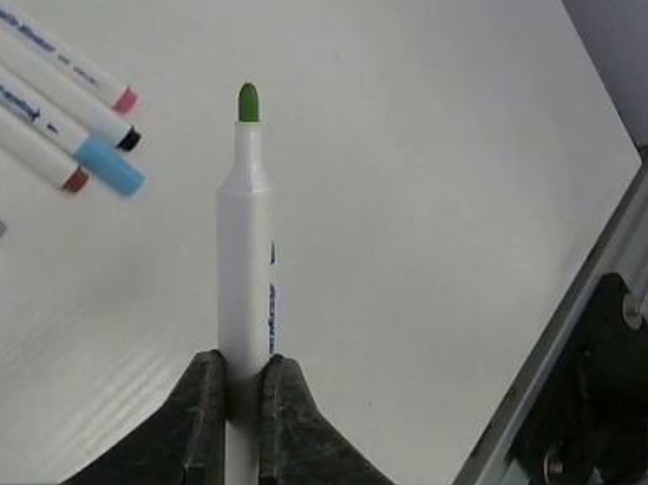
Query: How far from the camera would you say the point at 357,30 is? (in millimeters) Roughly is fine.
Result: 415 millimetres
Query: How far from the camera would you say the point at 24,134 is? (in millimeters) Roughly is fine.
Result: 260 millimetres
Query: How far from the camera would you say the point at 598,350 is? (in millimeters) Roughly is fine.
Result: 474 millimetres
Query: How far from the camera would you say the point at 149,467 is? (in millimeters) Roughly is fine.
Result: 81 millimetres
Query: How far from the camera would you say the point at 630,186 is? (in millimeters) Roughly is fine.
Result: 615 millimetres
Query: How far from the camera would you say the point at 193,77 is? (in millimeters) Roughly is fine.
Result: 328 millimetres
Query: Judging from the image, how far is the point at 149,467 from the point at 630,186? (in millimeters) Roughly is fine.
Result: 617 millimetres
